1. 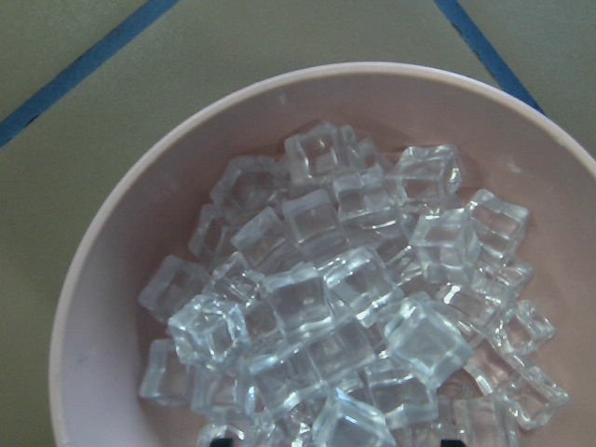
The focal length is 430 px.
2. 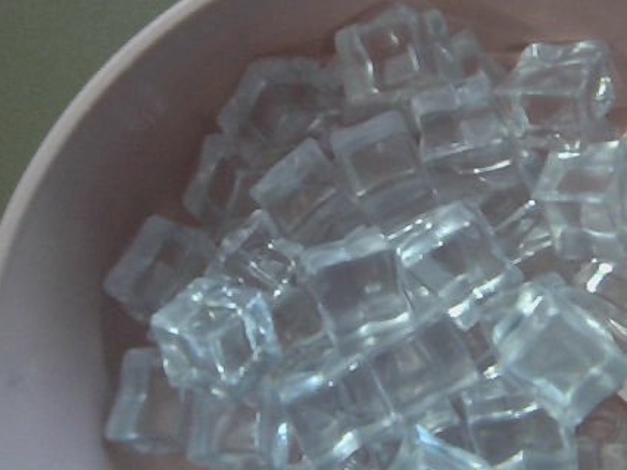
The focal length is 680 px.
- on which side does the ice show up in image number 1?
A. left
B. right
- A.
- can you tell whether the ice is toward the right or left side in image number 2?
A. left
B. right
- A.
